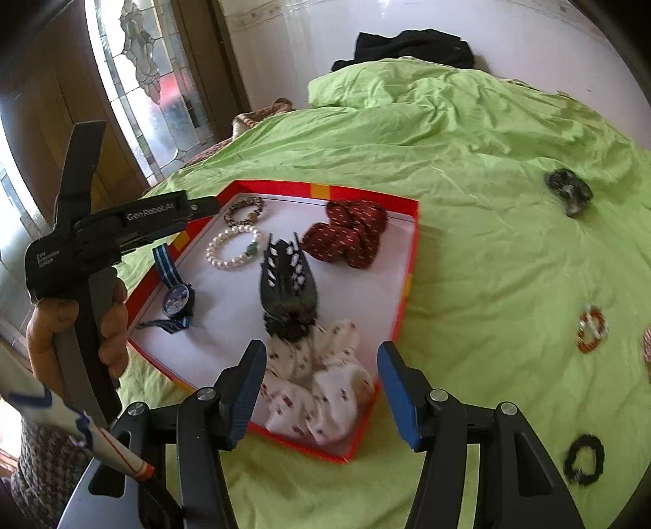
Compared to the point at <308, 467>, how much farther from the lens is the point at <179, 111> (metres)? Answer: 0.587
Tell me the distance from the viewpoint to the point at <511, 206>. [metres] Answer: 0.271
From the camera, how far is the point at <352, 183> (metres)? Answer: 0.345
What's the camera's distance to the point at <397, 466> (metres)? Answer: 0.125
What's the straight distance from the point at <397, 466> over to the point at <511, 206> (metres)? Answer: 0.352
